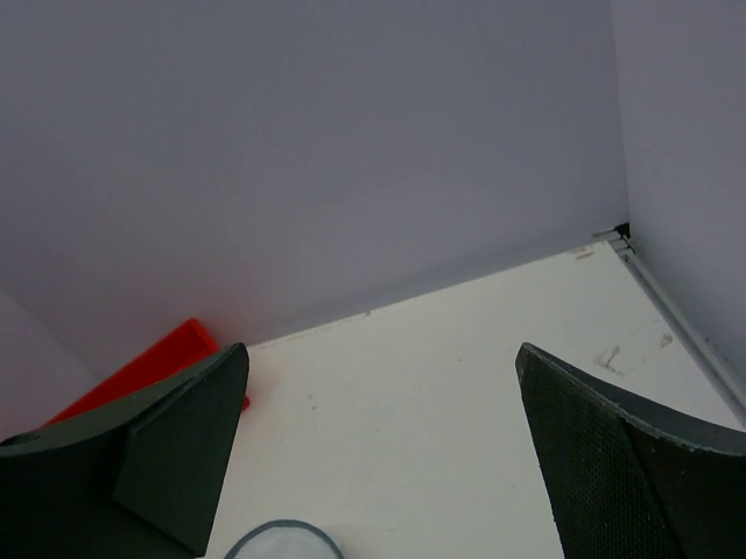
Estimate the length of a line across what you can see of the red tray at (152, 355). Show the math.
Physical span ≈ 39.9 cm
Edge pixels: (44, 424), (209, 331)
Span in pixels = √((209 − 44)² + (424 − 331)²) = 189 px
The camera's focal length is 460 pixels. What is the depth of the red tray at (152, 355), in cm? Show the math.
Depth = focal length × physical span ÷ span in pixels = 460 × 39.9 ÷ 189 = 97.1 cm
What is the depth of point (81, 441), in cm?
7.1
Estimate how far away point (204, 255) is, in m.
0.874
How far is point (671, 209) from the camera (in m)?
0.626
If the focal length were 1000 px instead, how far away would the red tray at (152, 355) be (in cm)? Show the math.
Depth = focal length × physical span ÷ span in pixels = 1000 × 39.9 ÷ 189 = 211.1 cm
